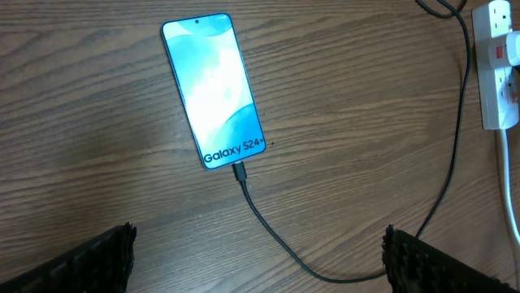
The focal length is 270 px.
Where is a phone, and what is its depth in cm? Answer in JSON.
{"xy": [201, 41], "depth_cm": 27.4}
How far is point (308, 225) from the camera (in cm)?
34.3
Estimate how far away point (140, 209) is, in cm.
27.1
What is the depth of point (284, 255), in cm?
33.3
